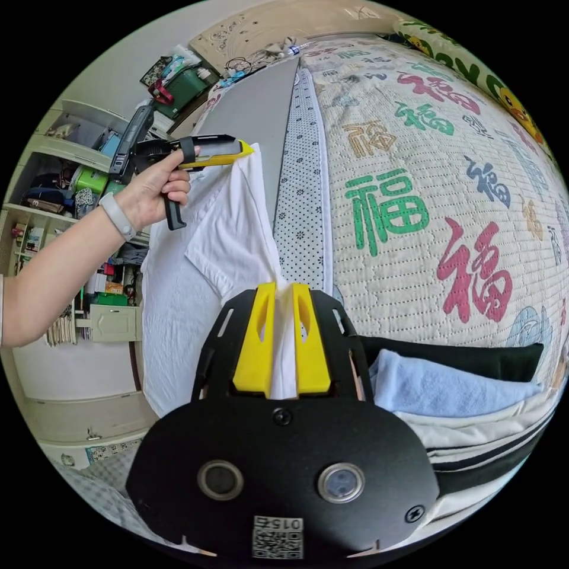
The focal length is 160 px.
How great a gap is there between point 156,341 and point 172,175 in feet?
1.325

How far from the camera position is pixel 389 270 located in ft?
0.527

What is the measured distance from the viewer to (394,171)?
6.21 inches

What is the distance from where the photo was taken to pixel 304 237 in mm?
202

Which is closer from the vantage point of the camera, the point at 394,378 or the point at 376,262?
the point at 394,378

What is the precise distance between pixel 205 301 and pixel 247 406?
25.4cm

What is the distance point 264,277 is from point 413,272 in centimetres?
17.7

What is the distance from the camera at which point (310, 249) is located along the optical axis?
0.198 meters

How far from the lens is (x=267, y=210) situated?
0.230m

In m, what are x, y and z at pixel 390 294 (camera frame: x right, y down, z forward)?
(0.112, 0.006, 0.158)

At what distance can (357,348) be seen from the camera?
72mm

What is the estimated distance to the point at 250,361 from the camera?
0.220 ft

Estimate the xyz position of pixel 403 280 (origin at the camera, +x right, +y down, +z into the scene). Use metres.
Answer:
(0.127, -0.010, 0.153)

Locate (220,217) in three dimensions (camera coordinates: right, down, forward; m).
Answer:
(-0.115, -0.125, 0.265)

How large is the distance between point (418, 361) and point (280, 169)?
1.024 ft

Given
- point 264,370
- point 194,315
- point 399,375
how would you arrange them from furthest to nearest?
point 194,315
point 399,375
point 264,370

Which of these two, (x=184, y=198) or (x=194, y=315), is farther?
(x=194, y=315)

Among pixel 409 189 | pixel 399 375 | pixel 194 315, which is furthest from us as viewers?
pixel 194 315

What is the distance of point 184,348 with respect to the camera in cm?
28.8

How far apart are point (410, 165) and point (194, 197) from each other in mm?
436

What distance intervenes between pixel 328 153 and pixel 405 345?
27.9cm

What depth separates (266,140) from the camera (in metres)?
0.255
